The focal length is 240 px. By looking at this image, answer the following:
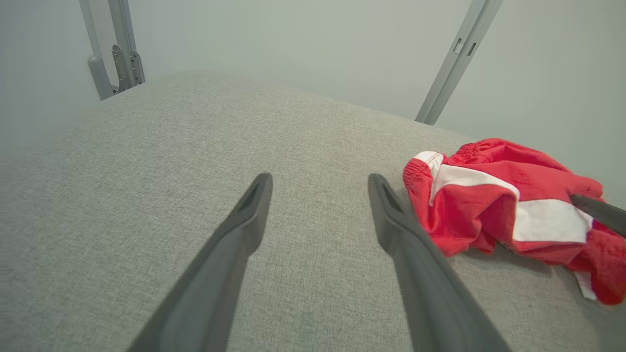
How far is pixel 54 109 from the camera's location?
59.2cm

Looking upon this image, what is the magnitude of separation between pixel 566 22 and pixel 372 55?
494 millimetres

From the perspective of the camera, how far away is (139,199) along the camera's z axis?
20.0cm

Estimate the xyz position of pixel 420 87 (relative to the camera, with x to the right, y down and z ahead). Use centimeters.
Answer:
(32.6, -24.6, 71.6)

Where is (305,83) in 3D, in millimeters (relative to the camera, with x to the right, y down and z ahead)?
(-24, -270, 760)

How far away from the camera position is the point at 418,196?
204 millimetres

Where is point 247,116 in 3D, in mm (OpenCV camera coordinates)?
(-90, -71, 327)

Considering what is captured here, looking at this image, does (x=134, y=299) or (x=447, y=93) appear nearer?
(x=134, y=299)

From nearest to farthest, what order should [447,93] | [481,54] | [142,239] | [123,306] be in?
[123,306] < [142,239] < [481,54] < [447,93]

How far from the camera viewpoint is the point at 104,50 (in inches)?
28.54

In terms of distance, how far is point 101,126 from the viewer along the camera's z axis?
0.874 feet

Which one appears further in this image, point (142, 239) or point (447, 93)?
point (447, 93)

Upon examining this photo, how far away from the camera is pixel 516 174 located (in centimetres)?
22.7

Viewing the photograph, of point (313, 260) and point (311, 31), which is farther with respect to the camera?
point (311, 31)

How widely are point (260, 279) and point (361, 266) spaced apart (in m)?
0.079

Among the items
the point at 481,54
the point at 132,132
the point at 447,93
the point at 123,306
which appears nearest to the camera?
the point at 123,306

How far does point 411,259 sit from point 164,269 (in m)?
0.171

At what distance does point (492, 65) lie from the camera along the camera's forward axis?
0.656 meters

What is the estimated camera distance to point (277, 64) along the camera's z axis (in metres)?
0.737

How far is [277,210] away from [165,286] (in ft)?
0.321

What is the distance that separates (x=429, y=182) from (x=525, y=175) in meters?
0.104

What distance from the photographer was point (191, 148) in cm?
25.6

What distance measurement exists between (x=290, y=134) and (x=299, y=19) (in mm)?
509
